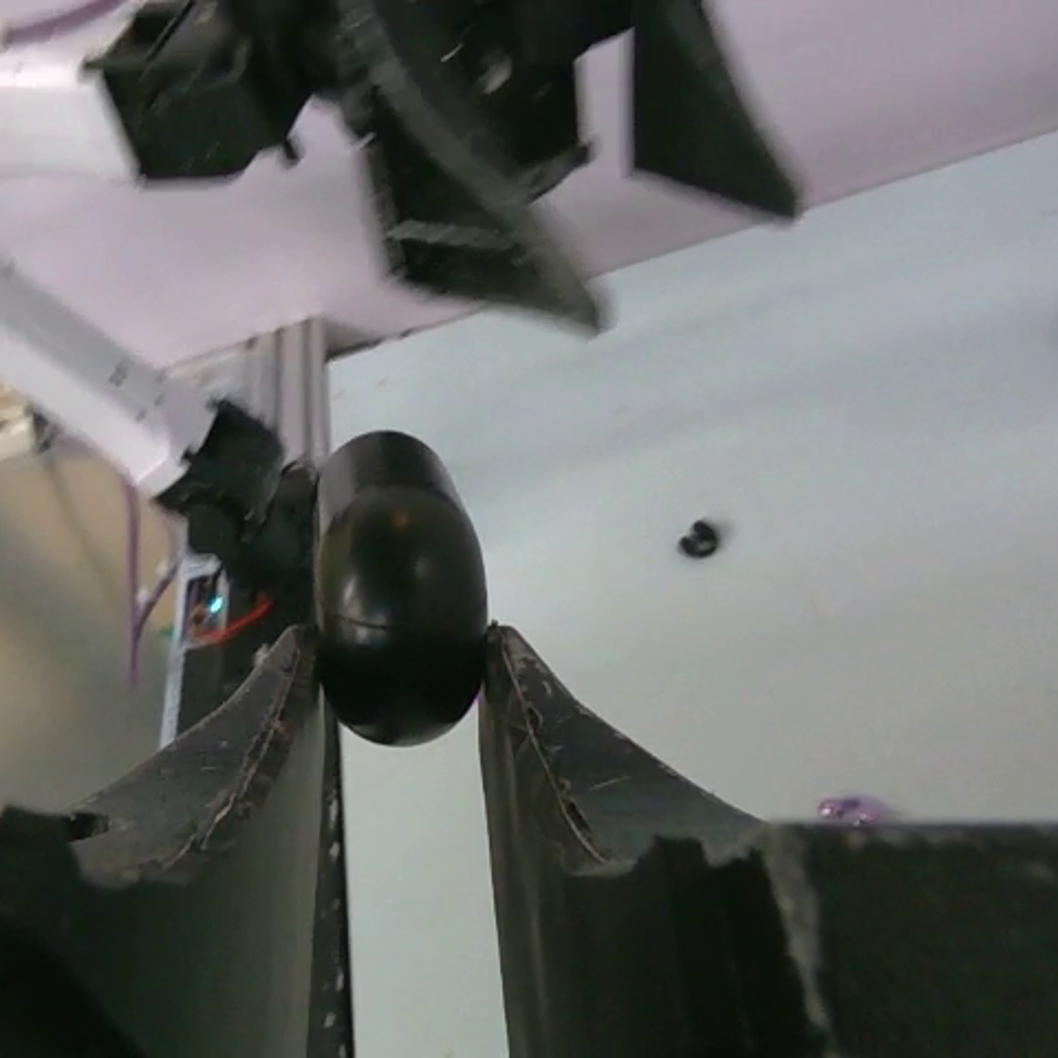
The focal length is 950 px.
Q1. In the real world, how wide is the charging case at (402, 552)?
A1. approximately 2.4 cm

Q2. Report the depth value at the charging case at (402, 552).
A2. approximately 12.6 cm

